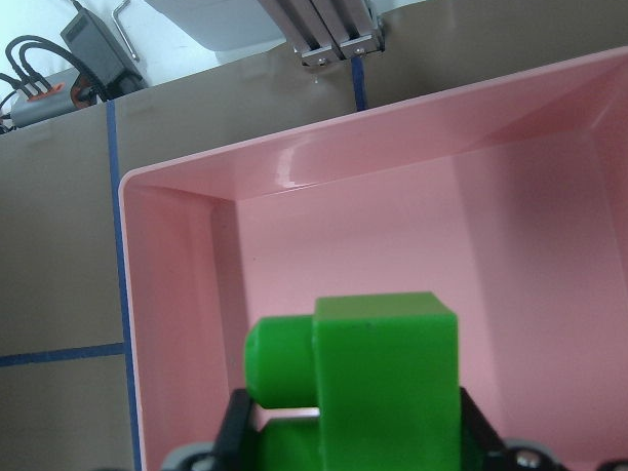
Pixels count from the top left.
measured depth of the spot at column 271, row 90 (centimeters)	41.4
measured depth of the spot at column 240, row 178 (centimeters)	35.5
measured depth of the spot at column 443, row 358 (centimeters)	13.0
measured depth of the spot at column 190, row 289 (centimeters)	38.2
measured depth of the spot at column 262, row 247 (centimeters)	40.2
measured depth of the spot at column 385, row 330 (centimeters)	12.9
